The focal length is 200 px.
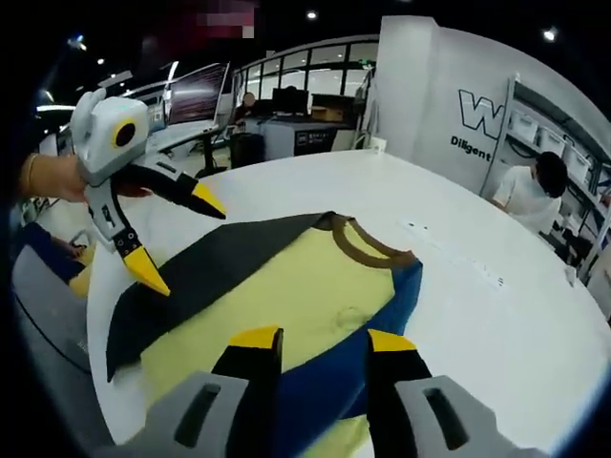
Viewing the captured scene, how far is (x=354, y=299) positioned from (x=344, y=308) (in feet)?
0.064

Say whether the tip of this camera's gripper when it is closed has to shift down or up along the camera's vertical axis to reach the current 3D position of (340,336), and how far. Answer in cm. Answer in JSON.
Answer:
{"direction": "down", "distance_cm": 4.5}

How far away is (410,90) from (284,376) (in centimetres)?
268.4

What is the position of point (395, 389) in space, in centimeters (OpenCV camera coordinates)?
(2.7, 5.1, 5.0)

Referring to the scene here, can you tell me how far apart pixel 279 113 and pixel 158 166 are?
2.805 meters

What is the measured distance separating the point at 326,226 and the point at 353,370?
0.769 ft

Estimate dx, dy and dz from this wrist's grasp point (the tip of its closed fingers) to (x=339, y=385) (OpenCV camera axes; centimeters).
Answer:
(0.9, 7.2, 1.2)

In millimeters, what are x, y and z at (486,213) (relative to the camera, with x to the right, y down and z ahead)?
(596, -89, 516)

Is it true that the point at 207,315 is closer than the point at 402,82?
Yes

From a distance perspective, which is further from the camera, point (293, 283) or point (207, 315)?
point (293, 283)

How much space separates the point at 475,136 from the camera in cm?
154.6

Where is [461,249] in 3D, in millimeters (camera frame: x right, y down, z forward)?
(296, 22, 334)

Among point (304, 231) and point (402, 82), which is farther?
point (402, 82)

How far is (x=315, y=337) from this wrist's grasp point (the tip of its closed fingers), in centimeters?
7.5

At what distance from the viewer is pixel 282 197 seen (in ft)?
1.392

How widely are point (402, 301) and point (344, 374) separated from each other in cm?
10.9

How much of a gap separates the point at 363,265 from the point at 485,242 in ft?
1.185

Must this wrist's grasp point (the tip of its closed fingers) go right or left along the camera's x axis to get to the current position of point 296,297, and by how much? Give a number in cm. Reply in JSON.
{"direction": "left", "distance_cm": 3.4}

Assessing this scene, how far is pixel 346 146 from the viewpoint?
7.635 feet

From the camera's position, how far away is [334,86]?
9.690ft

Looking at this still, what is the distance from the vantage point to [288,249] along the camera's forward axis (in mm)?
288

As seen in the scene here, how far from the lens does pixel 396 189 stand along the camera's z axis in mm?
528

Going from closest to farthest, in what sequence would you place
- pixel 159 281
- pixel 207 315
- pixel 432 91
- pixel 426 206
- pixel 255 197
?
pixel 159 281 → pixel 207 315 → pixel 255 197 → pixel 426 206 → pixel 432 91

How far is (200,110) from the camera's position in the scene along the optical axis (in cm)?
50.0

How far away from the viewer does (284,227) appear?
0.319 metres

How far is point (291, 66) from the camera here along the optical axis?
333.8cm

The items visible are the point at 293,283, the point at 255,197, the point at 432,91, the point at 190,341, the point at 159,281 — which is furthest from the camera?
the point at 432,91
